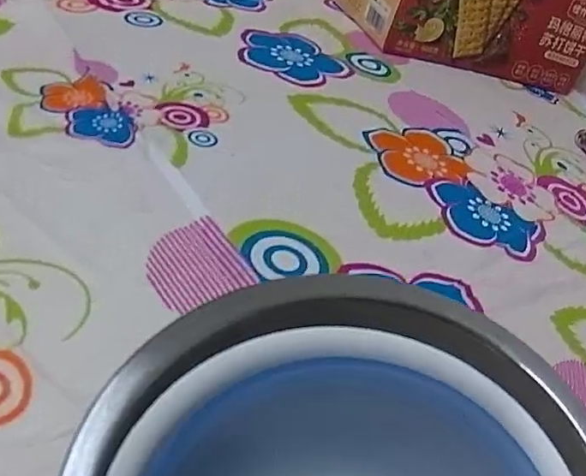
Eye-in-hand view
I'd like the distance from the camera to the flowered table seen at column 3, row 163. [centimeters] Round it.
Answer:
28 cm.
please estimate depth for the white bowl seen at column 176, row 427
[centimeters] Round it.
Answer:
12 cm.
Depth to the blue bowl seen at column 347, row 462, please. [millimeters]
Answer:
148 mm.
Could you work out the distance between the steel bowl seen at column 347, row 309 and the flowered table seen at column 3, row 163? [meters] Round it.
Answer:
0.20 m.
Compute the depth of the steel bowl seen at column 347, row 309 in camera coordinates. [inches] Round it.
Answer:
6 in.
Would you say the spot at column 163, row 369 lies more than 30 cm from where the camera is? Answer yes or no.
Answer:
No.
